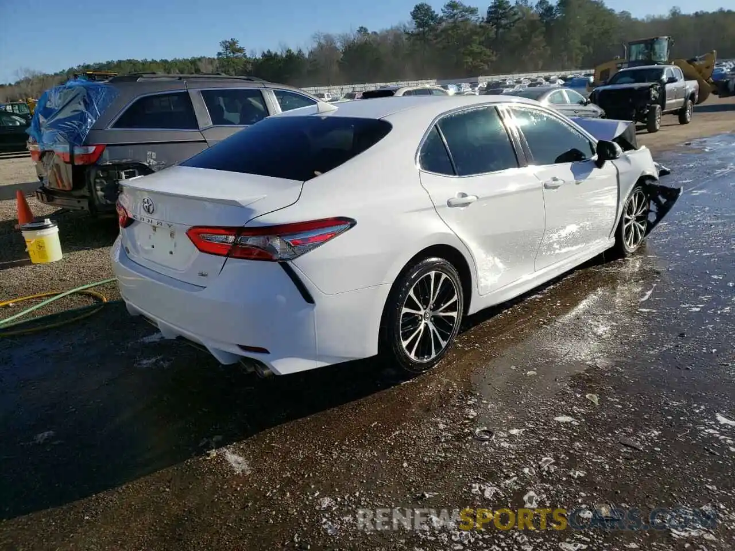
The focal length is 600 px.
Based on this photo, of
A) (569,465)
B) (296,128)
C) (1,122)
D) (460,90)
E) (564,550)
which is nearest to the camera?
(564,550)

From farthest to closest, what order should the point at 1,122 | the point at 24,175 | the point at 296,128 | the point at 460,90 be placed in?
the point at 460,90 → the point at 1,122 → the point at 24,175 → the point at 296,128

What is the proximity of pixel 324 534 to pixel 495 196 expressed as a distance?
7.83ft

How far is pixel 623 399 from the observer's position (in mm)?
3314

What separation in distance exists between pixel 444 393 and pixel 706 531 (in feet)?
4.83

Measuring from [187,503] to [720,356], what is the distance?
3247 mm

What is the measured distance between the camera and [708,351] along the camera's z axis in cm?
381

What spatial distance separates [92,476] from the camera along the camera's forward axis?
2.83 meters

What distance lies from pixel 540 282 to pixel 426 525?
8.18 ft

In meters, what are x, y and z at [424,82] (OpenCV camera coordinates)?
(4.08, -13.93, 42.94)

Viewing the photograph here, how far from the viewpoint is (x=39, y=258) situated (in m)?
6.34

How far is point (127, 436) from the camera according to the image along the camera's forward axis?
314 centimetres

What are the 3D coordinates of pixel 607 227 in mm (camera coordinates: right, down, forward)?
(2117, -423, 5258)

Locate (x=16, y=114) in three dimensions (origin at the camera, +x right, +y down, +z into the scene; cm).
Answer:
(-1309, -601, 2223)

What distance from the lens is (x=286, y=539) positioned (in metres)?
2.38

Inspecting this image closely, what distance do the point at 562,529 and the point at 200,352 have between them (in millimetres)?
2623

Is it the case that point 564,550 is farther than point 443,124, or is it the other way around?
point 443,124

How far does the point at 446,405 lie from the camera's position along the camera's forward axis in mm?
3330

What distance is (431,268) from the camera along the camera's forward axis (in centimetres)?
351

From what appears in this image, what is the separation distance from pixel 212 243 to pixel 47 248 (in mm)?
4301

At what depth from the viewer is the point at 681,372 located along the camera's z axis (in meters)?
3.56

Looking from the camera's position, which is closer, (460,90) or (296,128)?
(296,128)

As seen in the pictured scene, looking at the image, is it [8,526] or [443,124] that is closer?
[8,526]
